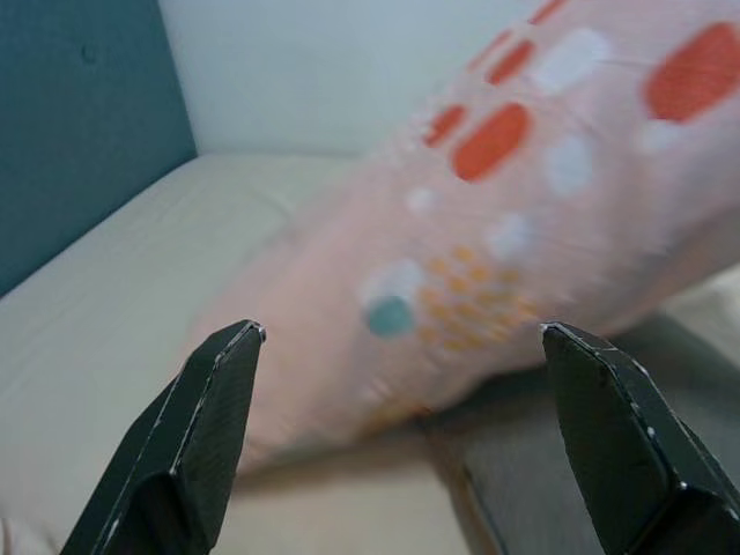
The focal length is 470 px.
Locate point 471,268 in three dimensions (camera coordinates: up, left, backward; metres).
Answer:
(0.004, -0.052, -0.250)

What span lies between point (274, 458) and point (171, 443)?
280 mm

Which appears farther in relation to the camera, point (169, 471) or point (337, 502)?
point (337, 502)

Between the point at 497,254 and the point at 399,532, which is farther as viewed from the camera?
the point at 399,532

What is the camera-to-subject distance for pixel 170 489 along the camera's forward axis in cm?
6.7

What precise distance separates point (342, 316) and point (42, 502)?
1.065 ft

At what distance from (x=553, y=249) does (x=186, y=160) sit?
87.3 cm

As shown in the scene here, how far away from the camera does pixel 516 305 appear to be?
0.25 metres

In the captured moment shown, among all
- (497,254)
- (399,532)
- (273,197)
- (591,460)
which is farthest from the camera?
(273,197)

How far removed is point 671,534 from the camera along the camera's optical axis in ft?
0.22

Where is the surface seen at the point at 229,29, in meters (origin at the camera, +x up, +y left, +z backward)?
(0.451, 0.263, -0.860)

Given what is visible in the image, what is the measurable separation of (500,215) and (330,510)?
0.27 meters

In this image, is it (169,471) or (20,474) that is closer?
(169,471)

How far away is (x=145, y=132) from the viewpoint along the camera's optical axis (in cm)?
84.1

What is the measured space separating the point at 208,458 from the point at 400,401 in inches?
8.72

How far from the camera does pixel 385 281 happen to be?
0.905 feet

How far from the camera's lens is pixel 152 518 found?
6.6 cm

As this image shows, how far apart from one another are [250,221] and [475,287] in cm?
61.5

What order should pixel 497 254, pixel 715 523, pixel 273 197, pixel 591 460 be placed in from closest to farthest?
pixel 715 523 → pixel 591 460 → pixel 497 254 → pixel 273 197

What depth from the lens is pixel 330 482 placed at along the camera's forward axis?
0.39 m

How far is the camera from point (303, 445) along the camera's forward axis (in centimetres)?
31.2

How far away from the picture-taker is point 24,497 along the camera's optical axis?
0.40 meters

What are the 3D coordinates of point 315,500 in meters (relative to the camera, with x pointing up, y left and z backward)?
(-0.179, 0.046, -0.375)
